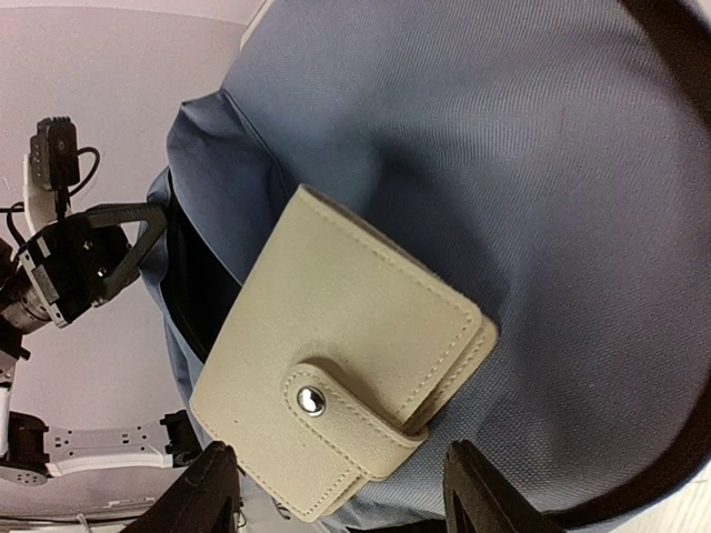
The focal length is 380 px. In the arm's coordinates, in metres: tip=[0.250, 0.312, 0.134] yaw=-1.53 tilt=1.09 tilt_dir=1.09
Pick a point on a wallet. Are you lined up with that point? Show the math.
Wallet: at (334, 383)
Spot straight below the gripper: (396, 445)
Offset right in the picture ~ -0.017 m
Offset up in the picture ~ 0.017 m
Picture right, in the arm's axes = (cos(yaw), sin(yaw)) = (cos(-1.53), sin(-1.53)) = (0.041, -0.999)
Picture up, in the arm's axes = (-sin(yaw), cos(yaw)) = (0.999, 0.041)
Move = offset right * picture right + offset up * picture up = -0.017 * (0.041, -0.999) + 0.017 * (0.999, 0.041) = (0.016, 0.018) m
Target = tip + move = (0.250, 0.312) + (0.016, 0.018) = (0.266, 0.330) m
Distance to move = sqrt(0.016**2 + 0.018**2) = 0.024 m
Lined up (within 0.02 m)? 0.024 >= 0.02, so no
